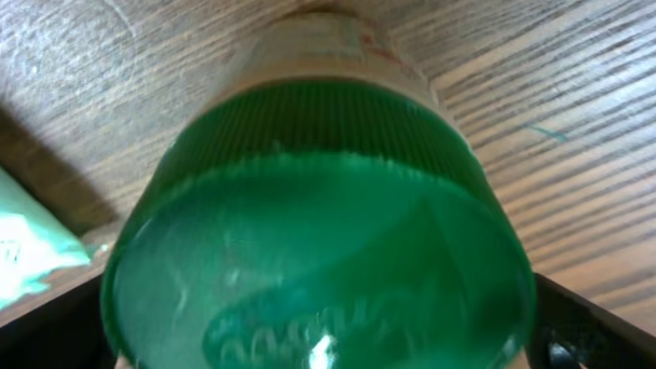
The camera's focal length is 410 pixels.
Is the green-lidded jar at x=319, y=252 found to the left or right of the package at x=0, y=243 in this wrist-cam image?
right
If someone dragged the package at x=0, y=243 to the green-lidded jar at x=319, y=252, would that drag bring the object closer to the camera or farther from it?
closer
